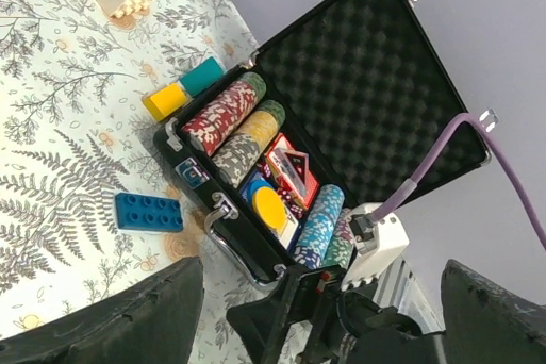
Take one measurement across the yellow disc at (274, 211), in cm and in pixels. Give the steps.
Real span ≈ 5.2 cm
Edge pixels: (255, 192), (287, 224)
Apparent span = √((287 − 255)² + (224 − 192)²) = 45 px
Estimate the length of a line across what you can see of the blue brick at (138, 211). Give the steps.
Real span ≈ 6.2 cm
Edge pixels: (116, 210), (181, 214)
Apparent span = √((181 − 116)² + (214 − 210)²) = 65 px
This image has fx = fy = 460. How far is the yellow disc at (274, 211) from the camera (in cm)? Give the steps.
Distance = focal length × real span / apparent span = 460 × 5.2 / 45 = 53.2 cm
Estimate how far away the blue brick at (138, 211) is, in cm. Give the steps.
Distance = focal length × real span / apparent span = 460 × 6.2 / 65 = 43.9 cm
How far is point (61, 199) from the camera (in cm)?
36.5
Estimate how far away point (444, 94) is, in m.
0.603
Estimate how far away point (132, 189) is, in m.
0.426
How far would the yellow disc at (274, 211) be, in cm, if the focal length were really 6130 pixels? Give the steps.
Distance = focal length × real span / apparent span = 6130 × 5.2 / 45 = 708.4 cm
